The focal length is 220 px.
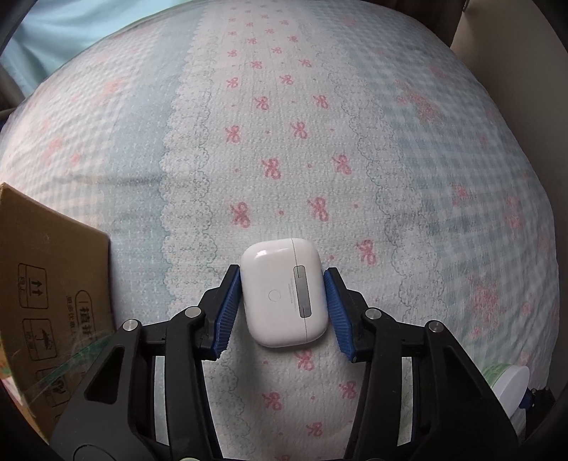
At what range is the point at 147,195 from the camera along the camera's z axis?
133 mm

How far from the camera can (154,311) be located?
113 mm

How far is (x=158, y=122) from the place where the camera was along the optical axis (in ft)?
0.49

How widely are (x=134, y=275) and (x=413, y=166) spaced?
218mm

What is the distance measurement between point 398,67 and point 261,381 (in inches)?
12.76

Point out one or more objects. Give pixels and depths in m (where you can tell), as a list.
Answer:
- brown cardboard box (46, 284)
- white earbud case (284, 293): 0.101 m

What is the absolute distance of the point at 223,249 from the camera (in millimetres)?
126

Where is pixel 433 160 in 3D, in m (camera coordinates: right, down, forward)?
(0.124, -0.047, 0.147)

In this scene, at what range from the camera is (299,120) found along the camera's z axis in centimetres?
15.2

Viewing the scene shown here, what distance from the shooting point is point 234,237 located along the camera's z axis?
12.8 cm

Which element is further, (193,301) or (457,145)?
(457,145)

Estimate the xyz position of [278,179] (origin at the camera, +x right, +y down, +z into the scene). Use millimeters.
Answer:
(-3, -24, 138)

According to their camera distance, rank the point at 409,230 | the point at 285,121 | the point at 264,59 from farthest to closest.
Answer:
1. the point at 264,59
2. the point at 285,121
3. the point at 409,230

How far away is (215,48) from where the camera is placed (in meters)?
0.19

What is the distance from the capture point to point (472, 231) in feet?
0.43

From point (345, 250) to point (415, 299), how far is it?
0.198 ft

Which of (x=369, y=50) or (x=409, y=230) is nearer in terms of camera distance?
(x=409, y=230)

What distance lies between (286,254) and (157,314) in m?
0.09
